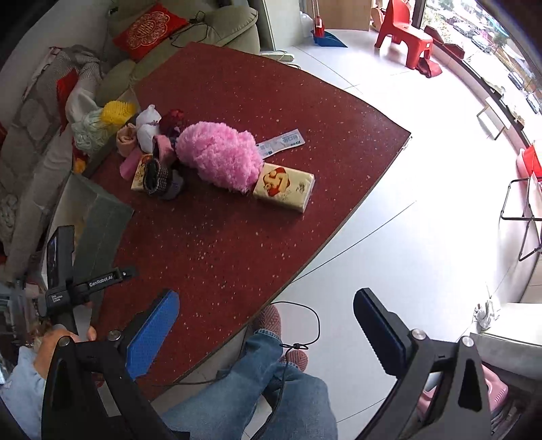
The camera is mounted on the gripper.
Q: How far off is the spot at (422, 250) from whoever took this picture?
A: 75.1 centimetres.
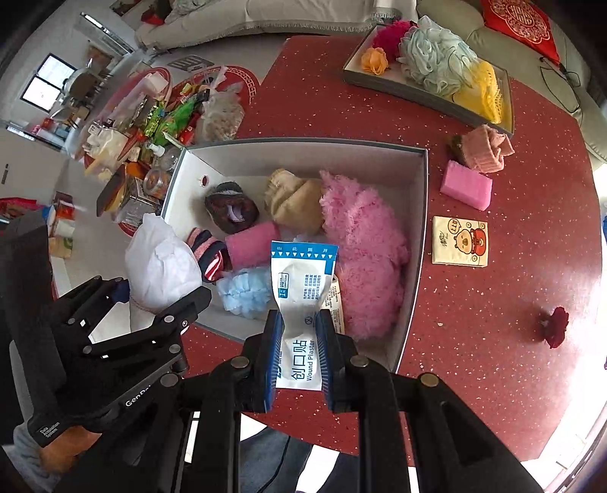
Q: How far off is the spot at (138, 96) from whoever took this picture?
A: 57.2 centimetres.
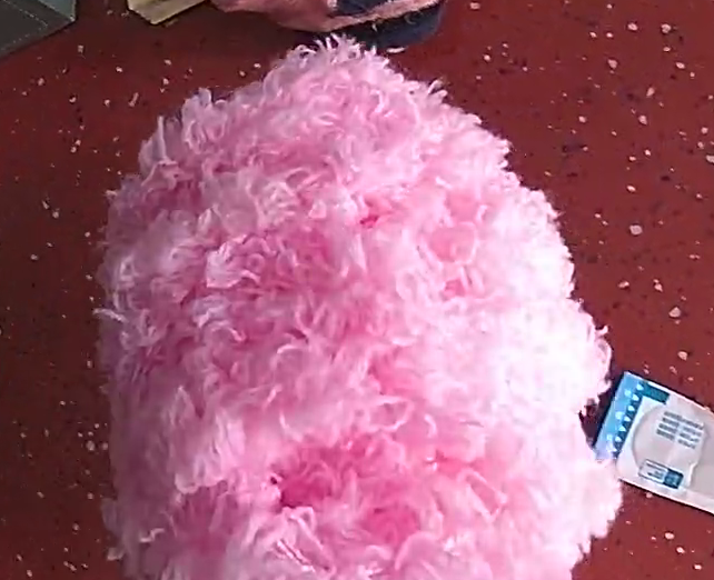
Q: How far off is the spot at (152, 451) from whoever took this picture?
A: 9.2 centimetres.
